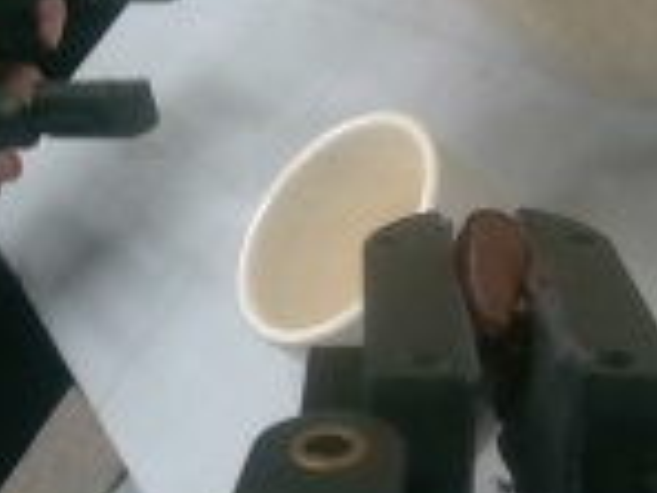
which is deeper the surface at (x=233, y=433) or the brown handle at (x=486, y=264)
surface at (x=233, y=433)
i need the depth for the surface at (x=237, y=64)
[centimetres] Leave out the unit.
46.5
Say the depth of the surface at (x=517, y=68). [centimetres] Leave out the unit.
32.4
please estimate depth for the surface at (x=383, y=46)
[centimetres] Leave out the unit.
38.5
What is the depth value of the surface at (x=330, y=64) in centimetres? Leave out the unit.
40.7
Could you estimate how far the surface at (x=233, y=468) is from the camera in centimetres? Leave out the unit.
32.6
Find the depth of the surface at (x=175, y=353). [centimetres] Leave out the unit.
38.3
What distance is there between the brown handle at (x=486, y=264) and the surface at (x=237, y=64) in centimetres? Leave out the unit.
37.8
